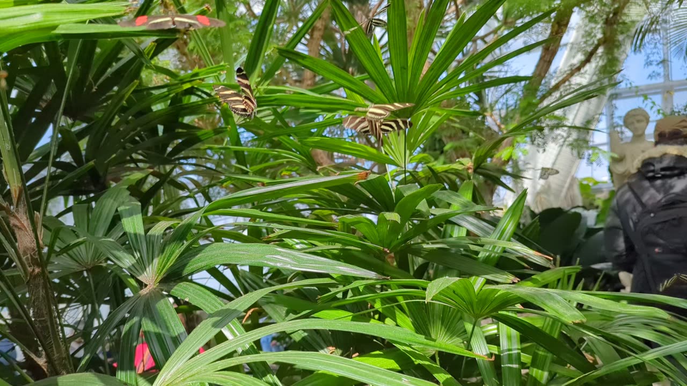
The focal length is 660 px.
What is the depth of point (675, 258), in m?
0.99
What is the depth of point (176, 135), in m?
1.09
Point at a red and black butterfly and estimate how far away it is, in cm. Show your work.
Position in the image: (173, 21)
Edge pixels: (119, 22), (223, 21)
Apparent size = sqrt((223 - 119)^2 + (22 - 21)^2) = 104 px
Physical size: about 8.0 cm
Distance = focal length * physical size / apparent size = 660 * 8.0 / 104 = 50.8 cm
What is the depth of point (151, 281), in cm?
71.6
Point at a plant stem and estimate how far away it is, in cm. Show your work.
Position in the image: (468, 347)
Edge pixels: (460, 378), (475, 319)
Apparent size = sqrt((475 - 460)^2 + (378 - 319)^2) = 61 px
Physical size: about 7.4 cm
Distance = focal length * physical size / apparent size = 660 * 7.4 / 61 = 80.1 cm
